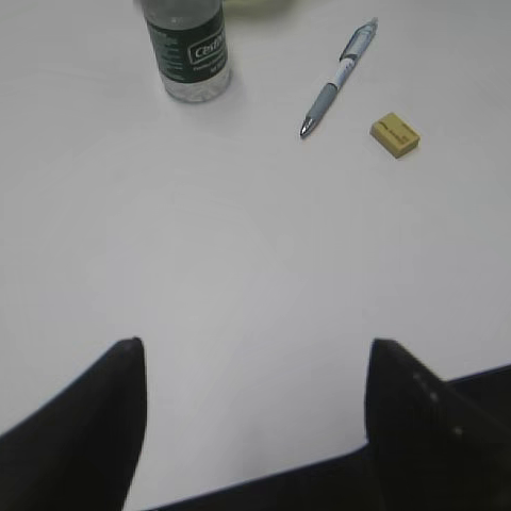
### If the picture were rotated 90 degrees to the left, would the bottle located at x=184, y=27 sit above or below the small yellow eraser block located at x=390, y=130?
Below

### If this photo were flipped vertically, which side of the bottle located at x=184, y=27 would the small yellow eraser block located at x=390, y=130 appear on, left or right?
Right

